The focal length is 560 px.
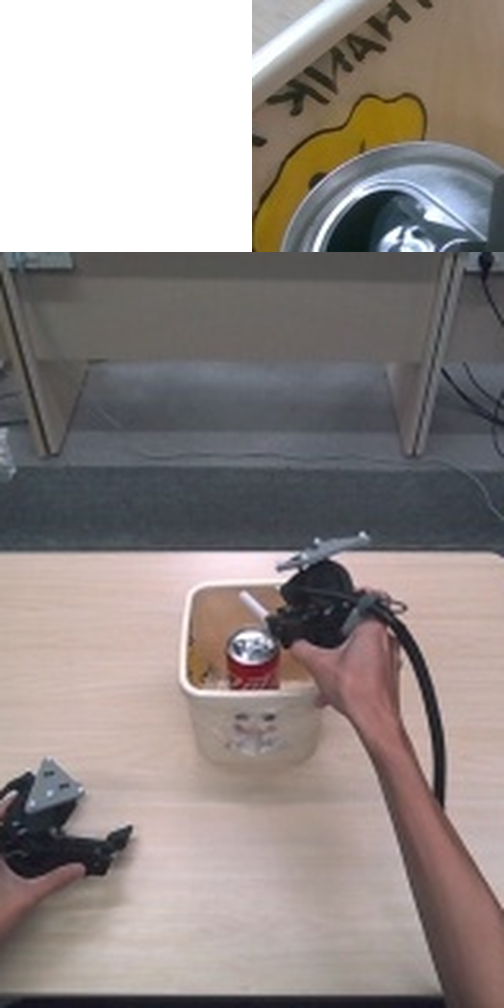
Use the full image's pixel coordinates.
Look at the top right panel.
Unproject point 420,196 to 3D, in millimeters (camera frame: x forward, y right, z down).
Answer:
(103, 8, 13)

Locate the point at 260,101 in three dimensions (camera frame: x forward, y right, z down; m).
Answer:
(0.167, -0.030, -0.006)

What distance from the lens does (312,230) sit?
10.3 centimetres

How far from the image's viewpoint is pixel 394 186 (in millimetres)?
106

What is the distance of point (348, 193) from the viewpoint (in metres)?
0.107

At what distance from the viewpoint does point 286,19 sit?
384 mm

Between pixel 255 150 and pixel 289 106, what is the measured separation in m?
0.016

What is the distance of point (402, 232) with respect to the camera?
9.8cm

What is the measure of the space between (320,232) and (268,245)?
0.335 feet

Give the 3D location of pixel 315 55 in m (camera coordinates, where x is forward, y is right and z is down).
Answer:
(0.171, -0.017, -0.020)

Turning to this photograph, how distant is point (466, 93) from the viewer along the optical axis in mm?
220

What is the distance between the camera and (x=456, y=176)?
105mm

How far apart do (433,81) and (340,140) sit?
0.138ft

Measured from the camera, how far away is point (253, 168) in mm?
178

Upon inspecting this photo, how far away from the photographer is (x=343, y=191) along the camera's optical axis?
0.107 m
